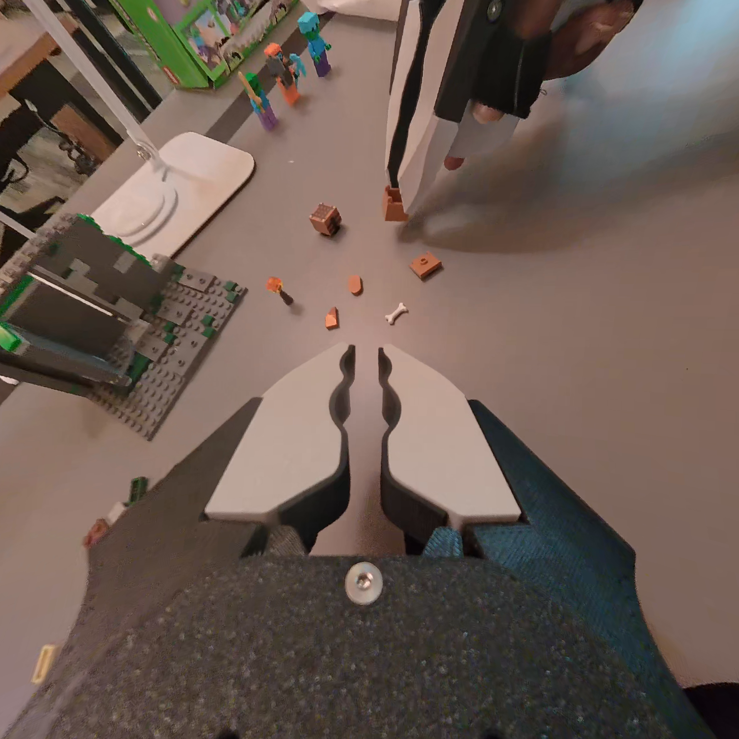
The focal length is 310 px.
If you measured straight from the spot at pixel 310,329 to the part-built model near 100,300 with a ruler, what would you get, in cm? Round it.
roughly 16 cm
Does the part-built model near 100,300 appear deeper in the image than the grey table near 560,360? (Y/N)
Y
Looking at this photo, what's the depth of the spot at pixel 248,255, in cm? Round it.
roughly 26 cm
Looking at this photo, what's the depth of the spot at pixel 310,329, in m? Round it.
roughly 0.21 m
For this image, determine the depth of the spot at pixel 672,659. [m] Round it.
roughly 0.11 m
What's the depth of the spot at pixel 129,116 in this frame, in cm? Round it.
roughly 30 cm
